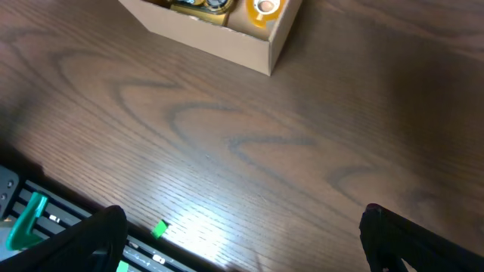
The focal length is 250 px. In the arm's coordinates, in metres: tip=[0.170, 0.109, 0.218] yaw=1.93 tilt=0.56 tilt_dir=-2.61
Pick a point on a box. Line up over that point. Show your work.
Box: pixel (247, 45)
Where the gripper would land: (259, 182)
Error right in the picture ≈ -0.008 m
Error up in the picture ≈ 0.145 m
Picture right, in the arm's axes = (cos(yaw), sin(yaw)) = (cos(1.93), sin(1.93)) = (-0.352, 0.936)
Picture up, in the arm's axes = (-sin(yaw), cos(yaw)) = (-0.936, -0.352)
Move = error right × picture right + error up × picture up = -0.008 × (-0.352, 0.936) + 0.145 × (-0.936, -0.352) = (-0.133, -0.059) m
Goal = tip + move = (0.170, 0.109) + (-0.133, -0.059) = (0.037, 0.050) m
Distance to move = √((-0.133)² + (-0.059)²) = 0.145 m
Already lined up (within 0.02 m)? 0.145 ≥ 0.02, so no
